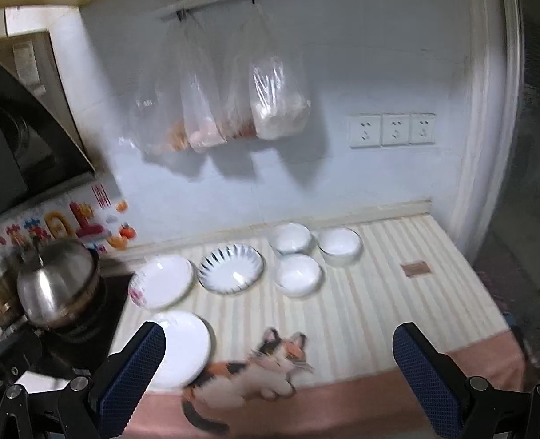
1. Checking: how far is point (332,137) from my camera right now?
68.1 centimeters
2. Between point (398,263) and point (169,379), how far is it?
63.8 centimeters
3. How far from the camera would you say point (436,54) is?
52.6 centimeters
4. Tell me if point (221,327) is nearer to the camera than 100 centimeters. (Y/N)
Y
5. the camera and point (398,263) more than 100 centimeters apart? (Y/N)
N
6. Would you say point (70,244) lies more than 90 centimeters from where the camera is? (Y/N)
N
